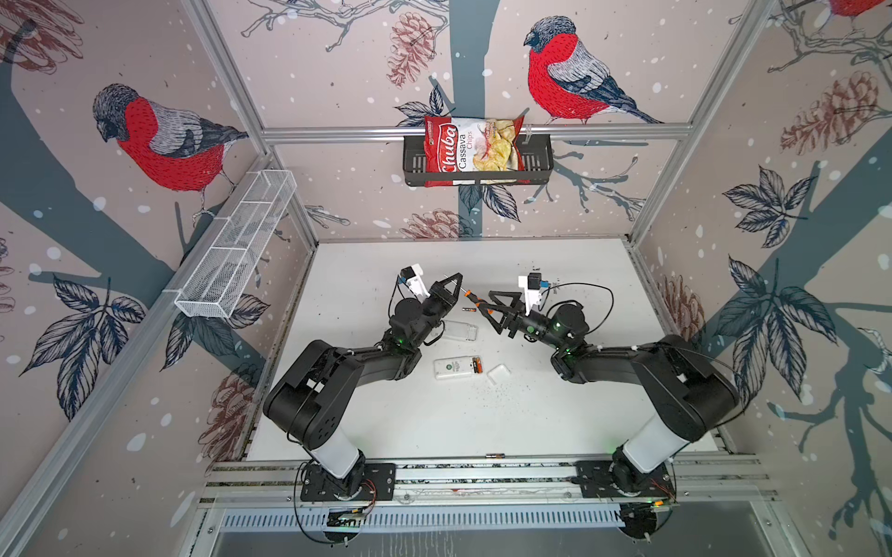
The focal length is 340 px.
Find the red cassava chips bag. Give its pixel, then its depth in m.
(451, 145), 0.883 m
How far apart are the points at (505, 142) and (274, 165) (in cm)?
67.6
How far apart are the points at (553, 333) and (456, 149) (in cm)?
52.5
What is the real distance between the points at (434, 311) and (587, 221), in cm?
75.8
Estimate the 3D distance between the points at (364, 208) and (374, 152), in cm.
22.2
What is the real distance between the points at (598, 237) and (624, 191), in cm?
19.7
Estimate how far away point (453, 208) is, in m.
1.183
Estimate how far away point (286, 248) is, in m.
1.130
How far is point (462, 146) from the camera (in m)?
0.885
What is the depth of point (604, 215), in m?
1.213
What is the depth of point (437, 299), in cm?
77.3
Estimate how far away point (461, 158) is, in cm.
89.2
